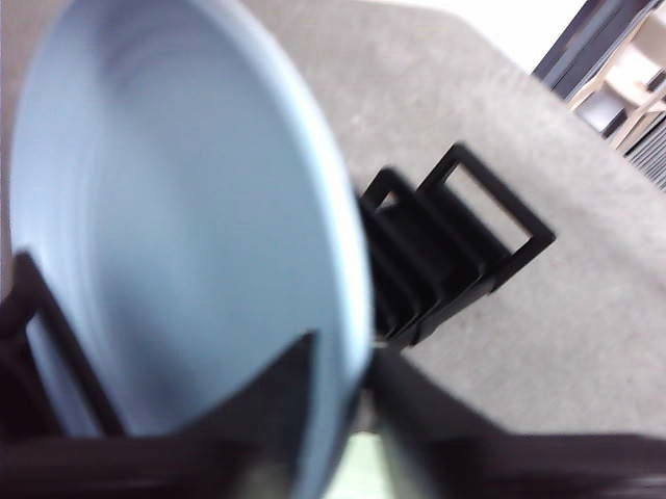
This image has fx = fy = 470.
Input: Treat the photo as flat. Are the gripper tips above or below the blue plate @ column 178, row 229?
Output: below
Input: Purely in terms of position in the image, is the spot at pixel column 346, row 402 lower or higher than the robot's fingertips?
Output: lower
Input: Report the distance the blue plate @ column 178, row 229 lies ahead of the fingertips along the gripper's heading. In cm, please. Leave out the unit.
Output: 7.6
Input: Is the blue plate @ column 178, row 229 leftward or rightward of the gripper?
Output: left
